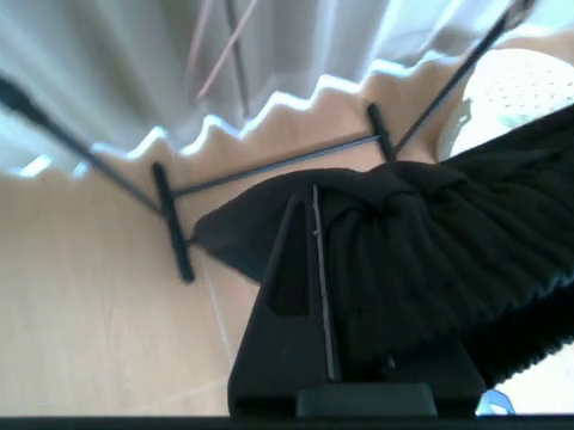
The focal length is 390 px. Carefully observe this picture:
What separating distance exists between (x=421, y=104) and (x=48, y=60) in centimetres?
112.8

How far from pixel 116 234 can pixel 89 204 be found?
0.136m

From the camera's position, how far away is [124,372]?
1171 mm

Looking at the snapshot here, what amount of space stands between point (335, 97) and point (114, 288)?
3.169 ft

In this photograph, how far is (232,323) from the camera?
1.210 meters

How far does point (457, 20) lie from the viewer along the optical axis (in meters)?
1.235

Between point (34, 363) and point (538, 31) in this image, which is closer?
point (34, 363)

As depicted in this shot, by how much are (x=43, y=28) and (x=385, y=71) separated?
3.488 ft

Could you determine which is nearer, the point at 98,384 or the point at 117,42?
the point at 117,42

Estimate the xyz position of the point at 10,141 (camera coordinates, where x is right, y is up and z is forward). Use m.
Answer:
(-0.766, 0.204, 1.112)

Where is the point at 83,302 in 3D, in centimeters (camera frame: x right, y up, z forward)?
(-61.8, -26.7, 121.5)

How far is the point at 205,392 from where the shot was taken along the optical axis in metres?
1.163

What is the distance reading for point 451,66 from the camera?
1.426 metres

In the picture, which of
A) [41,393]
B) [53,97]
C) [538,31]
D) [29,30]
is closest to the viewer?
[29,30]

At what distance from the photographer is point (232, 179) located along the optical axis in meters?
1.311

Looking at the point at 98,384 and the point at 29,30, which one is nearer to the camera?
the point at 29,30

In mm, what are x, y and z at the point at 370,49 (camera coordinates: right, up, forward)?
(251, 499, 1171)

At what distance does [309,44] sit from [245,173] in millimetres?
462

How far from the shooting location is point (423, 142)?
4.429ft

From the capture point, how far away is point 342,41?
1156mm

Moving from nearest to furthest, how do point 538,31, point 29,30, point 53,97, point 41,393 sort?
point 29,30, point 53,97, point 41,393, point 538,31

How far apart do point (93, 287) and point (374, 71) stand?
119.1 cm

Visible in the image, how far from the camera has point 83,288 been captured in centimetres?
122.5
